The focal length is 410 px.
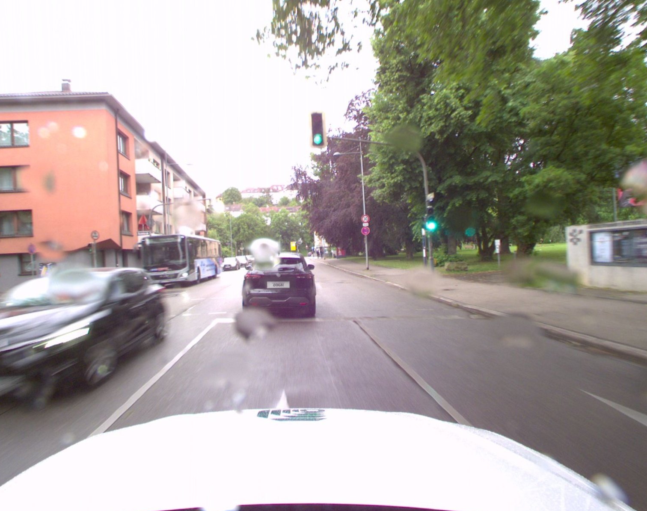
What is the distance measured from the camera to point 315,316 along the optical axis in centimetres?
1024

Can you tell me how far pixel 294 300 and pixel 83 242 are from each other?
818 inches

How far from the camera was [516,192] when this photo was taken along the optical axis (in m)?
24.1

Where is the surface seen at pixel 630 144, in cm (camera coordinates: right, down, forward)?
(1365, -495, 2006)

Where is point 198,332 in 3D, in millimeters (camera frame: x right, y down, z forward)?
(-2551, 1533, 8168)

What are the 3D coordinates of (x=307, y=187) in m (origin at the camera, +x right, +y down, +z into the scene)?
(-2.64, -9.56, 59.19)

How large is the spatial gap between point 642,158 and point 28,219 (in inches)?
1326

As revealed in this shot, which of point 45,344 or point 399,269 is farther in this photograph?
point 399,269

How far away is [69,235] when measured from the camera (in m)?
24.3

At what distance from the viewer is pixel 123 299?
5.92 meters

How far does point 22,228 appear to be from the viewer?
80.0 ft

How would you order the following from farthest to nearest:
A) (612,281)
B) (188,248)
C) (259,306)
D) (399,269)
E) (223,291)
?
1. (399,269)
2. (188,248)
3. (223,291)
4. (612,281)
5. (259,306)

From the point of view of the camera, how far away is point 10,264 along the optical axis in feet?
78.7

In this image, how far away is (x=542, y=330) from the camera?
8347mm

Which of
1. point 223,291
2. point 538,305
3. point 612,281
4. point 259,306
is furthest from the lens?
point 223,291

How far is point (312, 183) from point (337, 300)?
43.0 meters

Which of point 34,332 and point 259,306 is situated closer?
point 34,332

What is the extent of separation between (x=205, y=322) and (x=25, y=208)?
2191cm

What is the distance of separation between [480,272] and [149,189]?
88.5 ft

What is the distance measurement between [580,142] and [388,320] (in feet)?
55.3

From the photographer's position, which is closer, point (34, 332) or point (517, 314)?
point (34, 332)

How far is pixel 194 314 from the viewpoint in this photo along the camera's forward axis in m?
10.5

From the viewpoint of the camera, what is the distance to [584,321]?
8305 millimetres
